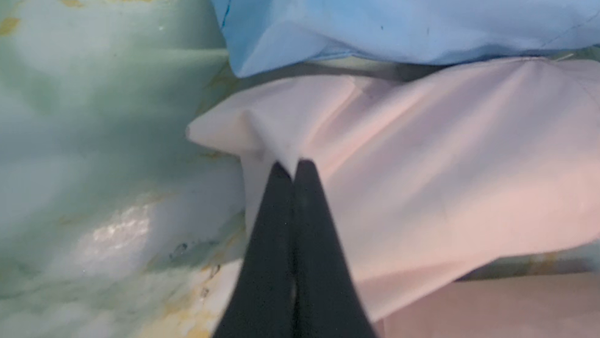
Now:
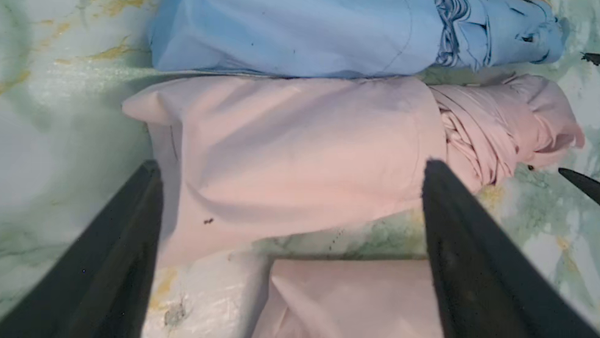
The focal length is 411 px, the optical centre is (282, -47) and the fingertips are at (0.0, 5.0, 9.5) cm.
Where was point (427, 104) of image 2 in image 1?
out of view
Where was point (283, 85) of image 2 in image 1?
[418, 86]
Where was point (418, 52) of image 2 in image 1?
out of view
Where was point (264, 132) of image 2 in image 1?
[398, 162]
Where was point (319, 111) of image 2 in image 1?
[469, 123]
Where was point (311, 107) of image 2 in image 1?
[458, 117]
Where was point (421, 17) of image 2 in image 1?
out of view
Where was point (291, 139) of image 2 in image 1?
[439, 178]
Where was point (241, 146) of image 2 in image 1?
[371, 192]
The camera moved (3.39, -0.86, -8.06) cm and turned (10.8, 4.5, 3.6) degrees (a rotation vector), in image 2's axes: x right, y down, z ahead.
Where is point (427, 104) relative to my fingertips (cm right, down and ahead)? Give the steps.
In image 1: out of view, so can't triangulate
Depth ≈ 24.1 cm
Right of the camera ≈ 8.5 cm
Down from the camera ≈ 8.3 cm
Offset = (right, down, depth) - fingertips = (8.5, 8.3, 24.1) - (0.0, 5.0, 9.5) = (8.5, 3.3, 14.6) cm
Between the fingers? no
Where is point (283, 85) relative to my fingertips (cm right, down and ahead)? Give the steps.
In image 1: (418, 86)
Lens distortion: small
Without the rotation = (418, 86) rotated by (-10.8, -4.5, -3.6) degrees = (403, 165)
Parallax in x = 403 - 283 = 120 px
Pixels from centre = 403 - 282 = 121 px
Depth = (focal length · move right - pixels from centre · move ahead) / parallax = (411 · 3.39 - 121 · (-8.06)) / 120 = (1393.29 - (-975.26)) / 120 = 2368.55 / 120 = 19.7 cm
Right of the camera ≈ 0.1 cm
Down from the camera ≈ 6.0 cm
Offset = (right, down, depth) - fingertips = (0.1, 6.0, 19.7) - (0.0, 5.0, 9.5) = (0.1, 1.0, 10.2) cm
Between the fingers? no
